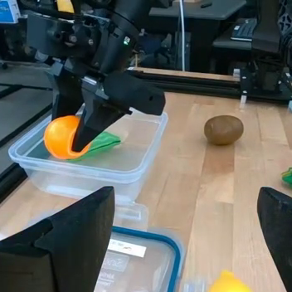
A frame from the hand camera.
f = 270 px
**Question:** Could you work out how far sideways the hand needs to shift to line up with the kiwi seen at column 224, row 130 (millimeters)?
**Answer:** 87 millimeters right.

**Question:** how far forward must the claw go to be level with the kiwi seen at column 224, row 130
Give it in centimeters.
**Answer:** 32.3 centimeters.

